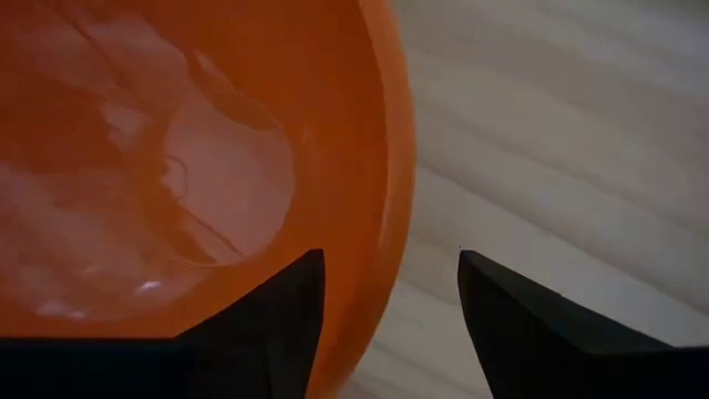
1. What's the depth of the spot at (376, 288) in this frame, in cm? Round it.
10 centimetres.
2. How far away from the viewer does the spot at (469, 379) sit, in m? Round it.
0.18 metres.
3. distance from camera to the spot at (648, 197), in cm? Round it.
17 centimetres.
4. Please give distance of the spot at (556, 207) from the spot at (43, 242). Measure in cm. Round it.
25 centimetres.
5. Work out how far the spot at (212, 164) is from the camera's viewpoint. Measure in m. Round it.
0.17 metres.
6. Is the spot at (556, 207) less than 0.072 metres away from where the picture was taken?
No.
